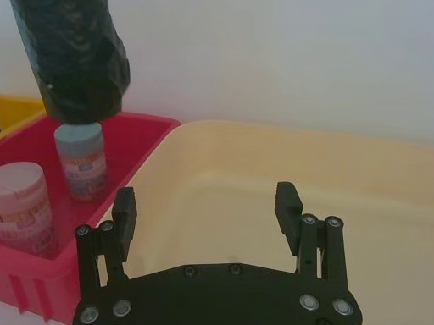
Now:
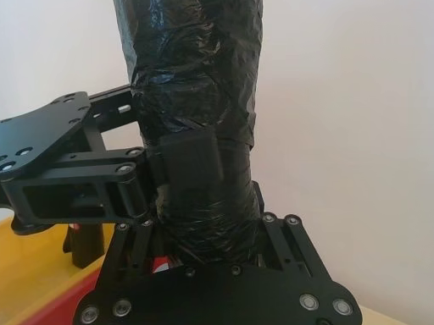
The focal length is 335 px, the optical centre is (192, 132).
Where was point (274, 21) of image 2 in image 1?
out of view
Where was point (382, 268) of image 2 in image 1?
[260, 93]
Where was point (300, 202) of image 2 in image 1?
[187, 51]
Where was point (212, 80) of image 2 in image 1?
moved
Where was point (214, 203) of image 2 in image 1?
moved
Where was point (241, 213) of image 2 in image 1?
moved
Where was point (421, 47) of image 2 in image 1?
out of view
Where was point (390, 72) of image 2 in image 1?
out of view
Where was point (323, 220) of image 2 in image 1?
[209, 63]
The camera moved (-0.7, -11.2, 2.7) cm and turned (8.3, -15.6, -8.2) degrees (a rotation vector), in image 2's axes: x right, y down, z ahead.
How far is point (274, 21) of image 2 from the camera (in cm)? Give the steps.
Same point in image 1: out of view, so can't triangulate
Depth: about 33.6 cm
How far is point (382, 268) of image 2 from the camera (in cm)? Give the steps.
Same point in image 1: (260, 93)
Lens distortion: small
With the camera's turn undone = (260, 93) rotated by (-8.3, 15.6, 8.2) degrees = (364, 158)
Disparity in y = 158 - 268 = -110 px
Pixels from centre = 158 - 132 = 26 px
Depth = (focal length * move down - pixels from centre * move ahead) / disparity = (335 * (-11.2) - 26 * 2.7) / (-110) = (-3752 - 70.2) / (-110) = -3822.2 / (-110) = 34.7 cm
